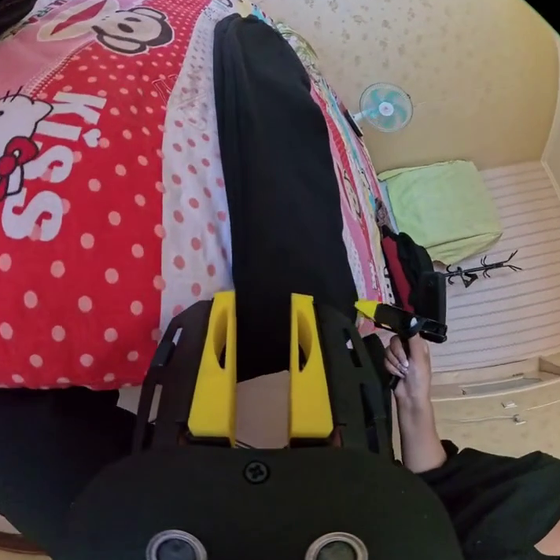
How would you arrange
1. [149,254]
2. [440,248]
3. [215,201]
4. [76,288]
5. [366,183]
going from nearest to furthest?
[76,288] < [149,254] < [215,201] < [366,183] < [440,248]

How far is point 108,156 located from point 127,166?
1.3cm

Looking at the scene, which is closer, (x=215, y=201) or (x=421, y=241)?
(x=215, y=201)

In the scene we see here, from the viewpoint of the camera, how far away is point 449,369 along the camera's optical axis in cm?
187.6

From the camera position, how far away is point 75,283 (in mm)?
76

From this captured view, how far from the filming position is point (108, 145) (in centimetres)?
9.2

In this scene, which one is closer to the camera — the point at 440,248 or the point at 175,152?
the point at 175,152

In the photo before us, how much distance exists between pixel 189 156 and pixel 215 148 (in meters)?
0.038

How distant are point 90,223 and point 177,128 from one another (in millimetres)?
105

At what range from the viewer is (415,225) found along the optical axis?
1.885 meters

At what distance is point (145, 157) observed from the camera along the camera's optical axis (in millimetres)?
112

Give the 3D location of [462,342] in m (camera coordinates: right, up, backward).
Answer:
(1.934, -0.603, -1.828)

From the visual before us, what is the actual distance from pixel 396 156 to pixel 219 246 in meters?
2.377

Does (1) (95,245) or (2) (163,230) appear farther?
(2) (163,230)

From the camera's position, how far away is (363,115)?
4.008 ft

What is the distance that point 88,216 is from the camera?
0.082 metres

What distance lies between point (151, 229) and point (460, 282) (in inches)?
101.87

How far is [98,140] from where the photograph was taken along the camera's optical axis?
0.087 metres

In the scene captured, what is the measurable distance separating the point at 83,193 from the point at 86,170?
14 millimetres

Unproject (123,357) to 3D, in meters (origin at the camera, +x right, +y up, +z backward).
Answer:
(-0.085, -0.041, -0.097)

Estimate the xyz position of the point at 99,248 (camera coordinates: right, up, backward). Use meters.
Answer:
(-0.088, 0.018, -0.087)

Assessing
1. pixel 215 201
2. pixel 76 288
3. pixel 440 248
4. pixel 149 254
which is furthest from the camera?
pixel 440 248

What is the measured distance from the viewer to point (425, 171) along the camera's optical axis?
1853mm
